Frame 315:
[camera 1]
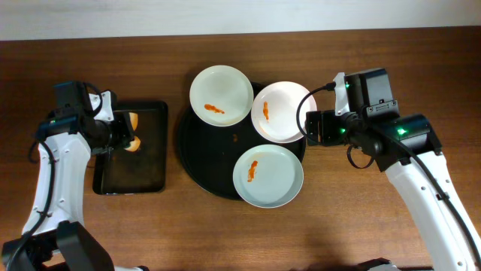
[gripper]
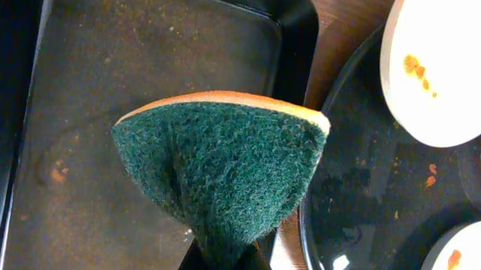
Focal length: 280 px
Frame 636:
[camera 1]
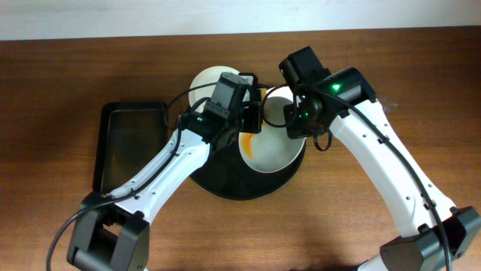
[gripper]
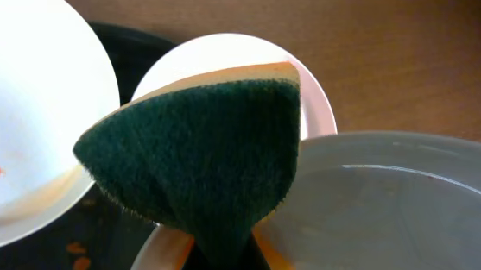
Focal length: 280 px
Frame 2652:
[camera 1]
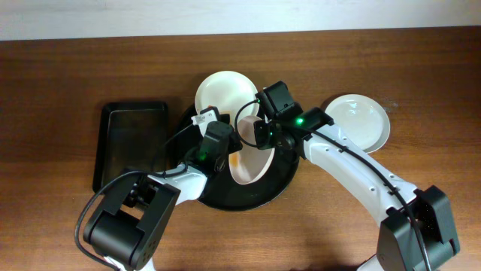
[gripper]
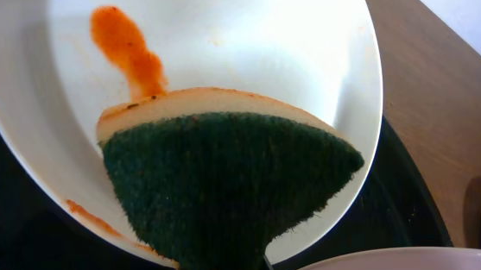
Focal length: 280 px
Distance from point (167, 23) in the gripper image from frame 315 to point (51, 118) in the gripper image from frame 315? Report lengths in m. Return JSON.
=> {"result_m": 0.105}
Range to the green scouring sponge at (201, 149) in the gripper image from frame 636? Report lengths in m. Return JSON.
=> {"result_m": 0.066}
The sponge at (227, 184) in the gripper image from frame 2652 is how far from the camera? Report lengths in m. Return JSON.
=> {"result_m": 0.055}
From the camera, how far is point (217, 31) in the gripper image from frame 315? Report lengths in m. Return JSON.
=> {"result_m": 0.216}
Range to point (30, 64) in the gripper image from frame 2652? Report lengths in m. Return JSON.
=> {"result_m": 0.096}
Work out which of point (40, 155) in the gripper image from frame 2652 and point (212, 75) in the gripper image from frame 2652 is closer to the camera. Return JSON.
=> {"result": "point (40, 155) in the gripper image from frame 2652"}
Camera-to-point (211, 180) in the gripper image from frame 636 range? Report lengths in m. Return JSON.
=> {"result_m": 0.069}
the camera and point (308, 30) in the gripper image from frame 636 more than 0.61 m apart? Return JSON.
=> {"result": false}
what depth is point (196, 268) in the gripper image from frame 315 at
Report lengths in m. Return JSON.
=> {"result_m": 0.068}
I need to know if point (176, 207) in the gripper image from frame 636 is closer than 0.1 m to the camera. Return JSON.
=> {"result": true}
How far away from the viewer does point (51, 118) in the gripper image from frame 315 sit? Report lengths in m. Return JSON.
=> {"result_m": 0.183}
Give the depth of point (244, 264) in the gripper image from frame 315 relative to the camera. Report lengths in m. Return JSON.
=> {"result_m": 0.071}
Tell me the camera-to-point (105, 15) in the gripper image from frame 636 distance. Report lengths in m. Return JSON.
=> {"result_m": 0.248}
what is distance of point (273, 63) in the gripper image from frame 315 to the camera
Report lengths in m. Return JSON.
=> {"result_m": 0.233}
